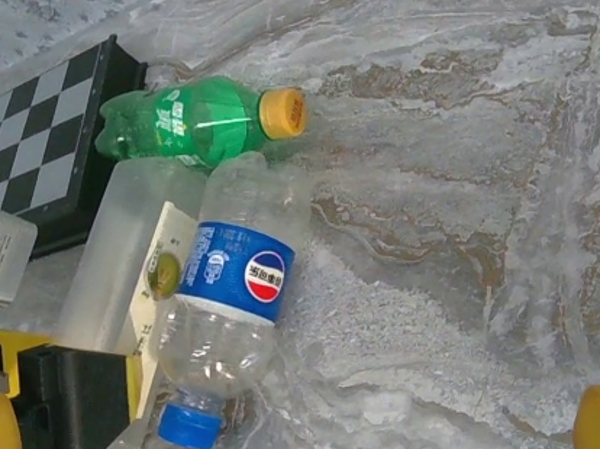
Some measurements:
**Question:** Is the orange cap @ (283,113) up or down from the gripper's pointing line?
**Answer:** down

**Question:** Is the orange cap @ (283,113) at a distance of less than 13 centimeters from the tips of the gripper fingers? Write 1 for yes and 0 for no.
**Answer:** 0

